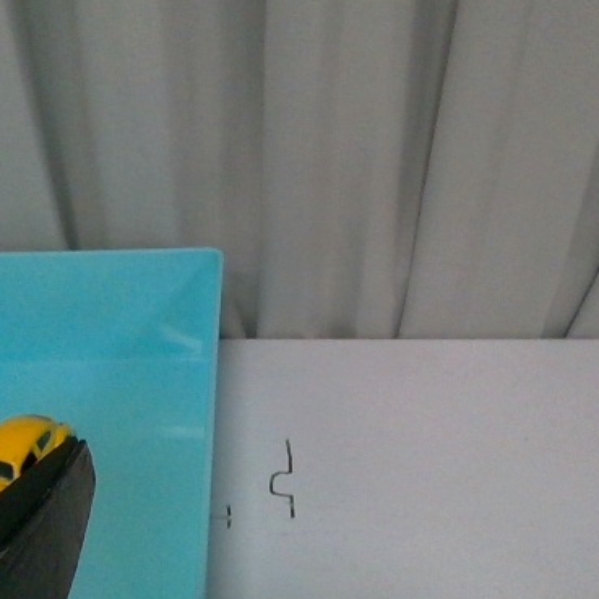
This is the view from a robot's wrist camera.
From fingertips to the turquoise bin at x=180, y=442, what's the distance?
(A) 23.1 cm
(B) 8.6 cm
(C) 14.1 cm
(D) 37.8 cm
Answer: (D)
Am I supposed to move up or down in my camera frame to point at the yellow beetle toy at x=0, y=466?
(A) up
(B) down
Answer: (B)
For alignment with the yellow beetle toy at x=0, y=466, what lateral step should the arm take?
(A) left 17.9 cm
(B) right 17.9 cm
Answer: (A)
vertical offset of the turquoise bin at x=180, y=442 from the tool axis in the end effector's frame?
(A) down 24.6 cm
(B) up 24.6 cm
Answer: (A)
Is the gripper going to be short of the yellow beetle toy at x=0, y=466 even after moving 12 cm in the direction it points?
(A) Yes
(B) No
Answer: (A)
